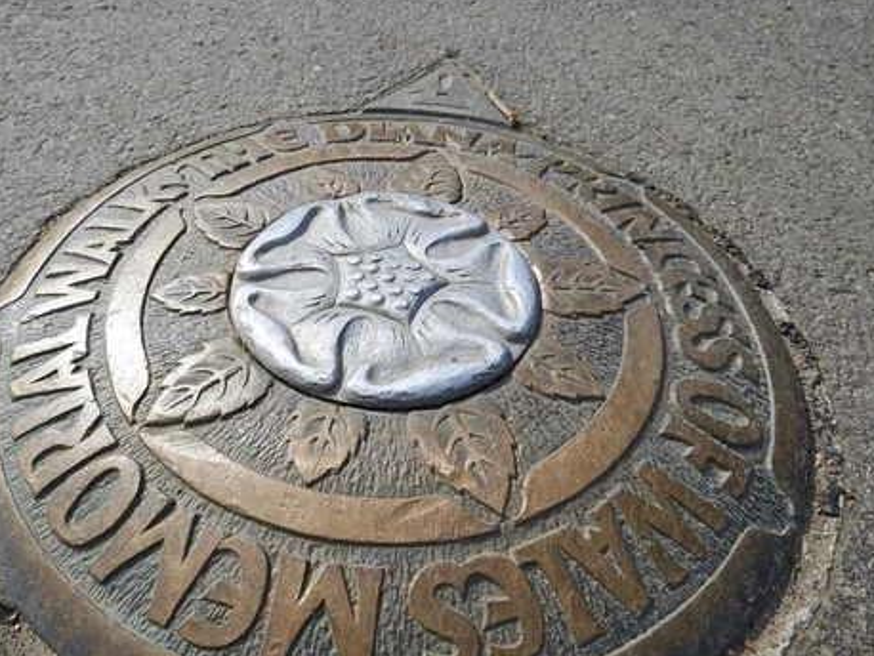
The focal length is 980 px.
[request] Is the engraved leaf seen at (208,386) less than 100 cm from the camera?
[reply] Yep.
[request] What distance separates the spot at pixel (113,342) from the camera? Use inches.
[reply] Approximately 26.1 in.
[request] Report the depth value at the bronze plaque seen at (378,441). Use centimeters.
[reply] Approximately 61.1 cm.
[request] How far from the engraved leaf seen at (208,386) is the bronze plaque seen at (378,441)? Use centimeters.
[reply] Approximately 11.7 cm.
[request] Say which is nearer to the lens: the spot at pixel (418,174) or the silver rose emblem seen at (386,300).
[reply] The silver rose emblem seen at (386,300).
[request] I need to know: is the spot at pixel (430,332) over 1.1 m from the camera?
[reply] Nope.
